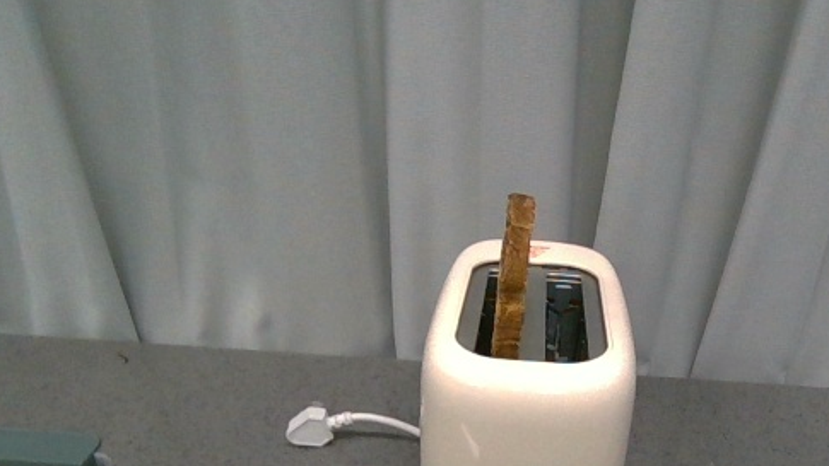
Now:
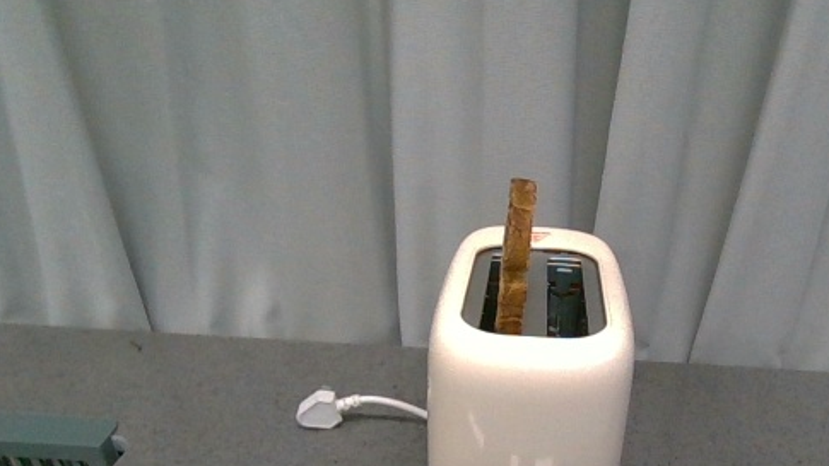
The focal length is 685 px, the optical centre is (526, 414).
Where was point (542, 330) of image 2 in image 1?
[540, 350]
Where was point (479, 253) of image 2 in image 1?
[475, 268]
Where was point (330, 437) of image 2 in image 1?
[321, 456]
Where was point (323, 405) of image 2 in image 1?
[314, 422]
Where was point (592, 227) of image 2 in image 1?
[592, 240]
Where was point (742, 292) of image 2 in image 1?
[746, 307]
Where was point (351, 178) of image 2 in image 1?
[344, 187]
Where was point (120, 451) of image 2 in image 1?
out of view
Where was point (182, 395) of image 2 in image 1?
[168, 409]
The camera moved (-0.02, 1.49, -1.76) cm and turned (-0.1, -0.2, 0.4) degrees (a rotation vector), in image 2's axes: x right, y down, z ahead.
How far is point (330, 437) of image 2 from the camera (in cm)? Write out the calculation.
Match in image 1: (321, 456)
Lens distortion: small
Corrected for the turn = (321, 456) rotated by (0.1, 0.2, -0.4) degrees = (324, 456)
Parallax in y = 456 - 437 = 19 px
Pixels from centre = 456 - 414 = 42 px
Depth = (focal length * move down - pixels from centre * move ahead) / parallax = (685 * 1.49 - 42 * (-1.76)) / 19 = (1020.65 - (-73.92)) / 19 = 1094.57 / 19 = 57.6 cm
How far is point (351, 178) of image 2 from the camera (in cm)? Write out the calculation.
Match in image 1: (344, 187)
Lens distortion: small
Corrected for the turn = (344, 187) rotated by (0.1, 0.2, -0.4) degrees = (345, 187)
Parallax in y = 187 - 178 = 9 px, too small to triangulate
Estimated depth ~ 63.6 cm
